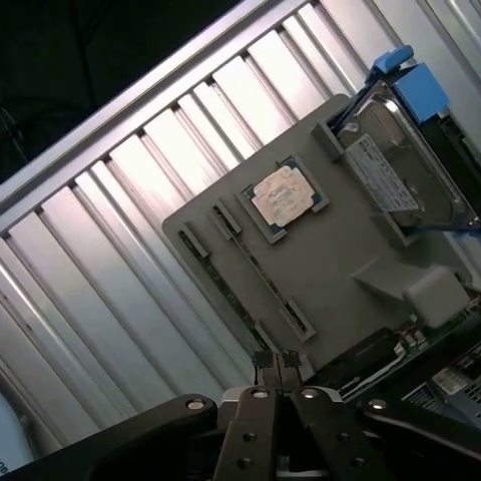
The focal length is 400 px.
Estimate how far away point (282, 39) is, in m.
0.362
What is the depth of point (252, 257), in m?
0.357
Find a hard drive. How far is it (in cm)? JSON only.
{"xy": [419, 170], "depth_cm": 23.3}
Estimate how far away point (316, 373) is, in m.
0.334
